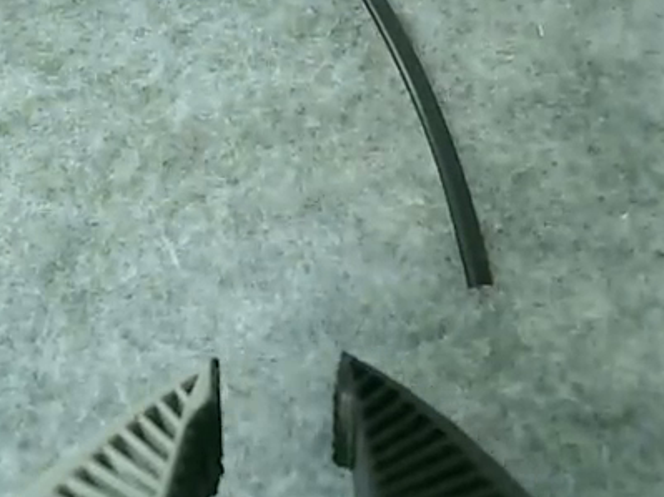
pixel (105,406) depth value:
0.166 metres
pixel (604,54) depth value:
0.184 metres
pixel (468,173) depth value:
0.176 metres
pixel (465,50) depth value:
0.188 metres
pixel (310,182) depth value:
0.180 metres
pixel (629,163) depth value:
0.174 metres
